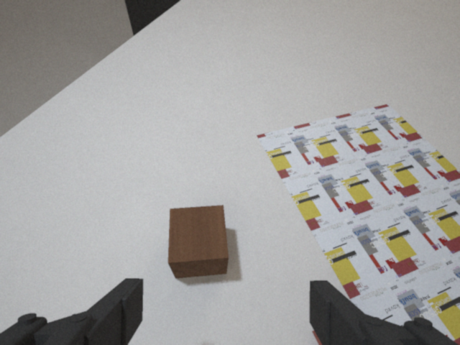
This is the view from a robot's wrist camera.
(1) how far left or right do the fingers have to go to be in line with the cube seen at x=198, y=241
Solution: Left 2.3cm.
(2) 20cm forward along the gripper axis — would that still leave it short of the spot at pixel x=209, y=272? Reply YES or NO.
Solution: NO.
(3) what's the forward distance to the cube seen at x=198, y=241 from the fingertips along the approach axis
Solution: 8.3cm.
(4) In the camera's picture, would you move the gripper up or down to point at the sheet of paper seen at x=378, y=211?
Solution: Up.
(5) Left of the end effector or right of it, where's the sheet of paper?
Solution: Right.
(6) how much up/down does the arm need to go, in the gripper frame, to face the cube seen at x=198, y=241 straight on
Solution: Up 0.6cm.
